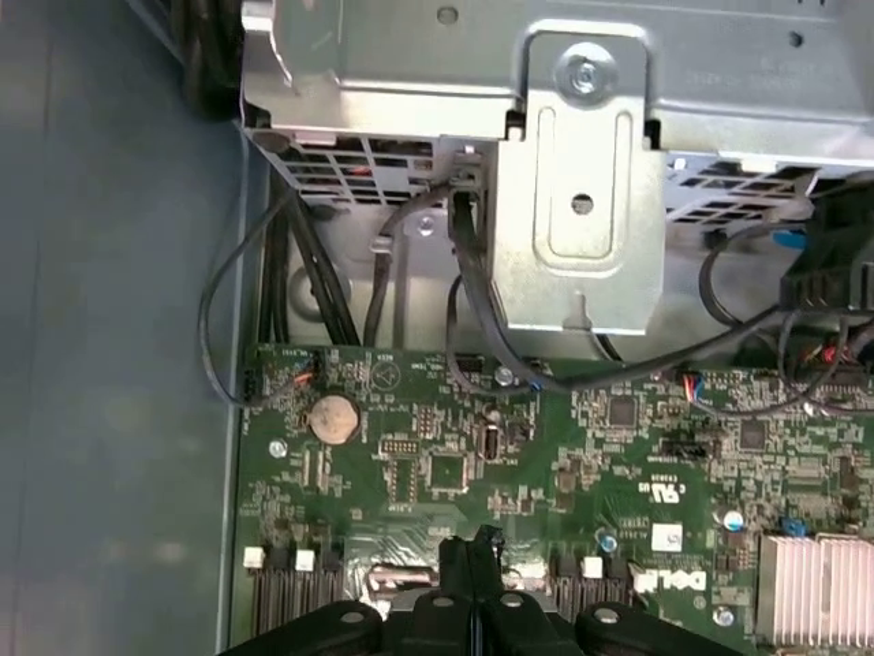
Estimate the metal socket bracket located at <575, 211>'s real width, not how big it looks in the image.
A: 4 inches B: 2 inches
B
Give the depth of the green motherboard relative to the camera.
A: 2 inches B: 9 inches C: 18 inches D: 5 inches
B
What distance separates the metal socket bracket located at <575, 211> from the camera?
A: 4 inches B: 2 inches C: 3 inches D: 6 inches
D
The length of the metal socket bracket located at <575, 211> is what?
A: 2 inches B: 3 inches
B
How far is it from the green motherboard located at <623, 495> over to the metal socket bracket located at <575, 211>?
A: 3 inches B: 5 inches C: 1 inch
B
